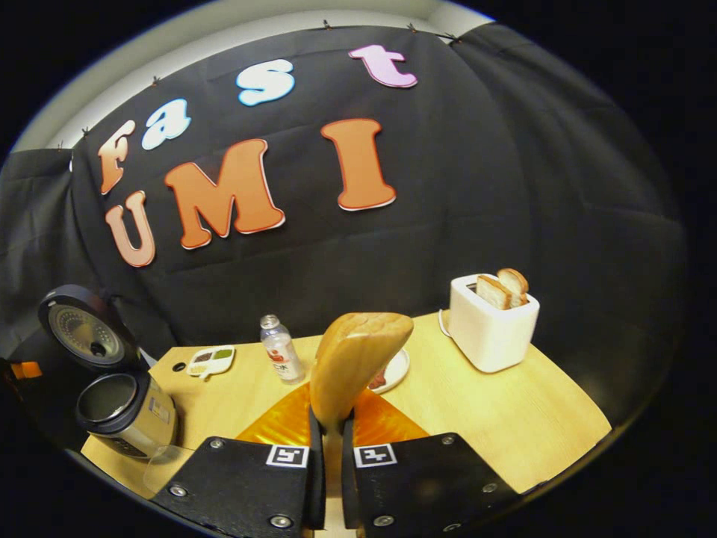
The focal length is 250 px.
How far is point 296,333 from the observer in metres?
0.764

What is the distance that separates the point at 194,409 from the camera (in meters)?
0.375

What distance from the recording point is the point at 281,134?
0.550 metres

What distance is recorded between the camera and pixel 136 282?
648 mm

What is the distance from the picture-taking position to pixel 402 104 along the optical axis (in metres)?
0.547

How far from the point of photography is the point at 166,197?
56.1cm

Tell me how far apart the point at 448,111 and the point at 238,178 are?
2.257 ft

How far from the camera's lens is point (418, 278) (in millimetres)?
731

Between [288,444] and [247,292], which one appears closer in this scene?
[288,444]

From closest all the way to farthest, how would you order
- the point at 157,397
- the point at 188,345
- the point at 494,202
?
the point at 157,397, the point at 494,202, the point at 188,345

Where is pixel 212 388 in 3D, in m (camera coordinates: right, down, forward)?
(-0.372, 0.358, 0.468)

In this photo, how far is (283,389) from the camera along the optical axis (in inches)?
18.31

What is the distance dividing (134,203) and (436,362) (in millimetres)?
1103

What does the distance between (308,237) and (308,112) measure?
1.404ft

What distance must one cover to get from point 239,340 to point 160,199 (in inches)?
25.26

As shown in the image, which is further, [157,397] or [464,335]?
[464,335]

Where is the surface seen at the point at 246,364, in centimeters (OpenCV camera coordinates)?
(-31.6, 31.4, 58.4)

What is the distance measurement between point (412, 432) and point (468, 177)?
0.753 metres

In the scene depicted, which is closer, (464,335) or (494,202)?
(464,335)

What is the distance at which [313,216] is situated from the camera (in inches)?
25.37

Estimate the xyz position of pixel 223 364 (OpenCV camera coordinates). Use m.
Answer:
(-0.383, 0.317, 0.563)

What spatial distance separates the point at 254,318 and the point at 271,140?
64.5 centimetres

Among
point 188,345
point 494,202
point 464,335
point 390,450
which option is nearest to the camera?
point 390,450
